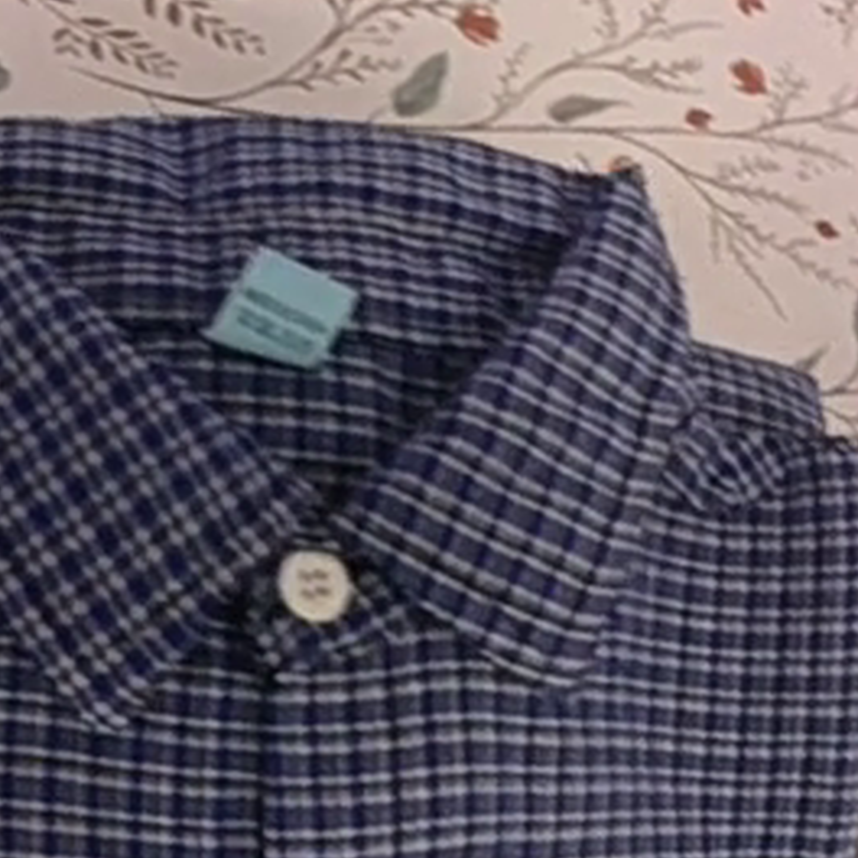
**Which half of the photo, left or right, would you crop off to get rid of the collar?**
Left

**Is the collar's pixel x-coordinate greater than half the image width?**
No

